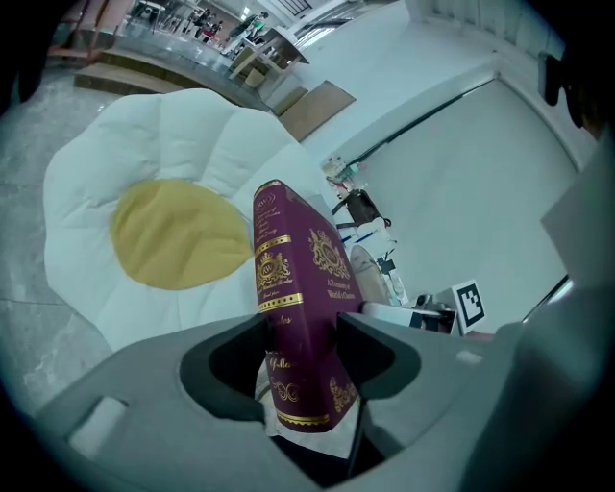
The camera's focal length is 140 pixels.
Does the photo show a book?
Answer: Yes
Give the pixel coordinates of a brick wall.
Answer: No brick wall in this image
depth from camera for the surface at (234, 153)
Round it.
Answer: 43 centimeters
